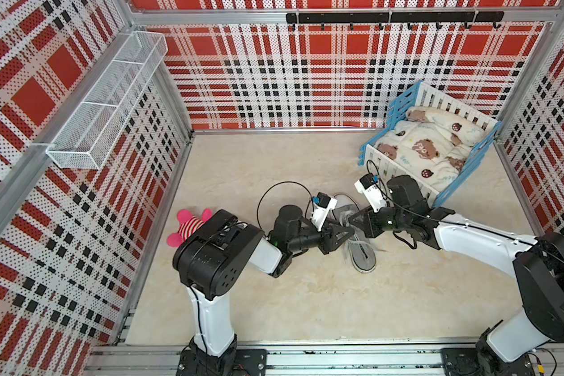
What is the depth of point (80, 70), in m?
0.752
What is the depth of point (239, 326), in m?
0.821
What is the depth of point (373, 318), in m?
0.818
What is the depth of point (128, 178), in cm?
92.4
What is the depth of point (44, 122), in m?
0.653
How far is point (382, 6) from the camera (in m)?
0.914
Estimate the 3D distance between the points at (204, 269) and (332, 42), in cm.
76.5
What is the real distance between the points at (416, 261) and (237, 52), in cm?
83.1
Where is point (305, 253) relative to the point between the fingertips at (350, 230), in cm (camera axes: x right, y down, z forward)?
-12.0, 5.1, -4.2
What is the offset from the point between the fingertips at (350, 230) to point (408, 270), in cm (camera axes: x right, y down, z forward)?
15.8, 10.9, 0.1
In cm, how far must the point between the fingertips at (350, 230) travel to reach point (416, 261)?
20.9
